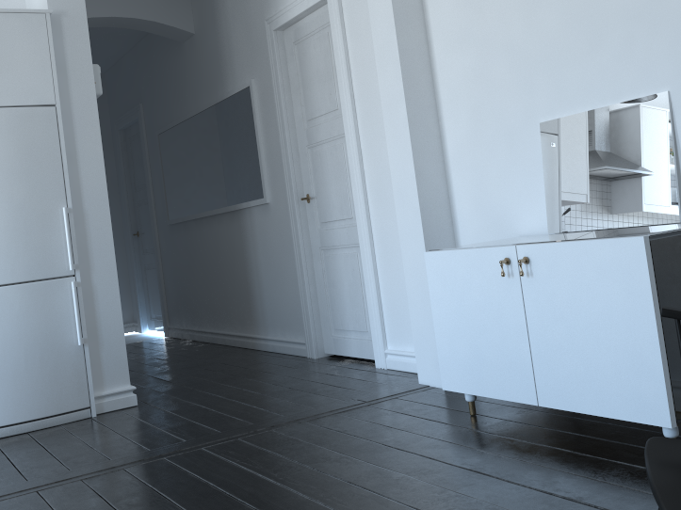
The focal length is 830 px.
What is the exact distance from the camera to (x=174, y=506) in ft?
9.69

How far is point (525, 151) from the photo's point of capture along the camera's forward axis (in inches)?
151

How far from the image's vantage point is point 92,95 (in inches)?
194

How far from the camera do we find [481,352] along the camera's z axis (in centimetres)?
343

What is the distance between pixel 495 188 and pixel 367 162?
116 cm

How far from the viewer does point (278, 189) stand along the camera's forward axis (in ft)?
20.1

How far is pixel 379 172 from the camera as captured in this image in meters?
4.93

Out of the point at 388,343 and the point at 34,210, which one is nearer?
the point at 34,210

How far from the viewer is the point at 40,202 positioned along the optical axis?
4682mm

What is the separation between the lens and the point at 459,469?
295 centimetres

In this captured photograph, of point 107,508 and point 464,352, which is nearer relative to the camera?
point 107,508

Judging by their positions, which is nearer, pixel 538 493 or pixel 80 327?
pixel 538 493

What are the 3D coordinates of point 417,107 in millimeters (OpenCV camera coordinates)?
(405, -773, 4303)

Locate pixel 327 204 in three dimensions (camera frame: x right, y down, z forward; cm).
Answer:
(-9, -34, 563)

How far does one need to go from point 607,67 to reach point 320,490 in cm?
201

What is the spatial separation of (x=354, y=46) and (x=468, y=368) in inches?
91.2

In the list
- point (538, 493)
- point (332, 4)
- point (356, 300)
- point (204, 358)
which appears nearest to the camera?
point (538, 493)

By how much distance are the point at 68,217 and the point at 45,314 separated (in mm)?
567

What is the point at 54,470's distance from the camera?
3.69 meters

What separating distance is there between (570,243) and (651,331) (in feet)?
1.38

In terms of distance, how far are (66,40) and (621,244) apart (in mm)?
3552

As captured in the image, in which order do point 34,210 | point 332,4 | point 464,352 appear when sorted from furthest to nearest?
point 332,4 > point 34,210 > point 464,352

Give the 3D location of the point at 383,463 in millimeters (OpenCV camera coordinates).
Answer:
(160, 768, 3137)
